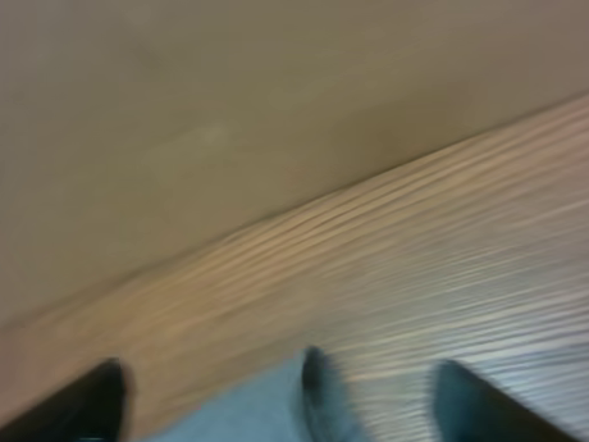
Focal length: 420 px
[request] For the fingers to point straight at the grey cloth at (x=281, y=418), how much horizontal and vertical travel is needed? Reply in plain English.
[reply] 0.0 cm right and 16.5 cm down to line up with the grey cloth at (x=281, y=418).
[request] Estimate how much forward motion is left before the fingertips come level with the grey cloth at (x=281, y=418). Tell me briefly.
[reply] Approximately 13.3 cm.
